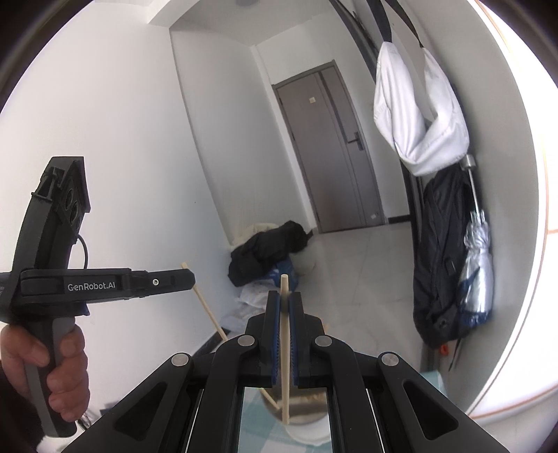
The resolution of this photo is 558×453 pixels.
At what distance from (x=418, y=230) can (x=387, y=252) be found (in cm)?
88.2

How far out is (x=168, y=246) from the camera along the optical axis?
1035 millimetres

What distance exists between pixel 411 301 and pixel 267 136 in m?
1.99

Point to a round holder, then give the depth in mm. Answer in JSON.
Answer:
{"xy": [307, 411], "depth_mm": 221}

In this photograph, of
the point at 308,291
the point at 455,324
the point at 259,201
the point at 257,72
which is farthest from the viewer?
the point at 257,72

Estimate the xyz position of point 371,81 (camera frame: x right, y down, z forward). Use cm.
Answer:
(92.7, -171.6, 166.8)

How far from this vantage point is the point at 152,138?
0.95 meters

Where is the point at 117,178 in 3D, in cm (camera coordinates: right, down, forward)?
(-82.5, -31.5, 79.0)

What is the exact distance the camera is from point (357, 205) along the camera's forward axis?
2378mm

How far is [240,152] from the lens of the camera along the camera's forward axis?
65.23 inches

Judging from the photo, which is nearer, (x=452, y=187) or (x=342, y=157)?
(x=452, y=187)

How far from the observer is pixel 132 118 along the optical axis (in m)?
0.82

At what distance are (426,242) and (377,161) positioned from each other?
6.668 feet

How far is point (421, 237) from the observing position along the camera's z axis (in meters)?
0.39

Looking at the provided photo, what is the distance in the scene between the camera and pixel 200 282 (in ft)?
3.88

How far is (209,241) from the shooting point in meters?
1.28

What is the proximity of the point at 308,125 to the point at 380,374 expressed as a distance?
8.507 ft

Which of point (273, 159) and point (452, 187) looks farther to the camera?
point (273, 159)
